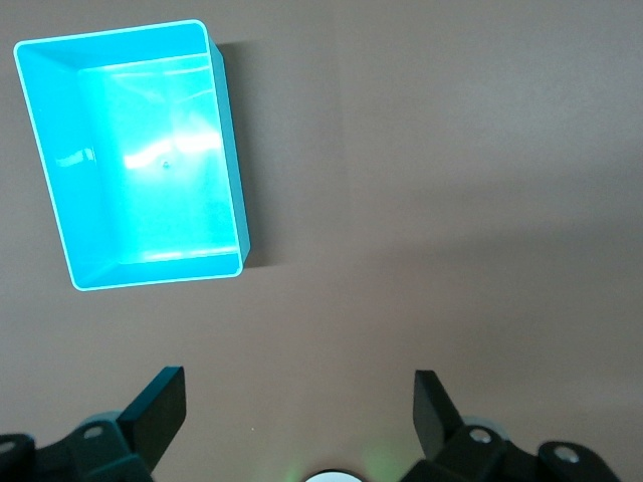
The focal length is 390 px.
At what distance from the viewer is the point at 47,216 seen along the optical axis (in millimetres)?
617

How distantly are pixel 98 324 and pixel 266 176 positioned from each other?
1.271 feet

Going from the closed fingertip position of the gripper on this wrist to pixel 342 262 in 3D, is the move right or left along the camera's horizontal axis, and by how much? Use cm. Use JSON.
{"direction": "right", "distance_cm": 3.8}

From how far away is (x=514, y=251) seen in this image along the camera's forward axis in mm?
617

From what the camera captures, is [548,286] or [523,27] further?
[548,286]

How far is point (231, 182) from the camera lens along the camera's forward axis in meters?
0.54

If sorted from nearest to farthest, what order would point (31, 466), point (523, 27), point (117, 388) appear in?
point (31, 466) → point (523, 27) → point (117, 388)

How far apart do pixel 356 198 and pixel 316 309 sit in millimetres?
195

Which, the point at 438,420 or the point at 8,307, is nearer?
the point at 438,420

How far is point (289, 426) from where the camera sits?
27.51 inches

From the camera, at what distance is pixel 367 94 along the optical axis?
1.861ft

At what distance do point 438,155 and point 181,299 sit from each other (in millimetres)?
472

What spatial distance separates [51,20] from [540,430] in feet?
3.36

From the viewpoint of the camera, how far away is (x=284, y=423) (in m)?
0.70

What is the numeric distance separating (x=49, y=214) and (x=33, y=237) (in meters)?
0.05

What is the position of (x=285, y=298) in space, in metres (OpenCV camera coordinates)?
(-0.064, 0.088, 0.642)

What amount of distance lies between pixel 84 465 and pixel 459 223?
1.935 feet

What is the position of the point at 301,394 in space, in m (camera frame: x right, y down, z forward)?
(-0.040, 0.262, 0.683)

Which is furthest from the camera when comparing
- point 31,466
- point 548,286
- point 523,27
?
point 548,286

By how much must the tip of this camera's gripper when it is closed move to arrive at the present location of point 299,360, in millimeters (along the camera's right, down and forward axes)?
(-32, 137, 504)

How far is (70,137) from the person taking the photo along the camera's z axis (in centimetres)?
55.6

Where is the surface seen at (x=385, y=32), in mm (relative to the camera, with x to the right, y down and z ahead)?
(86, -301, 548)

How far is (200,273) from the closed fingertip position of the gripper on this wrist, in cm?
42.3

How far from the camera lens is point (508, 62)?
554 millimetres

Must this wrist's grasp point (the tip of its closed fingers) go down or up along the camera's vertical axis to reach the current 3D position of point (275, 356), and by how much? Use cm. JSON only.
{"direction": "down", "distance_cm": 12.9}

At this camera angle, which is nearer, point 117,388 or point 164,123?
point 164,123

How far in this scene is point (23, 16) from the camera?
0.55m
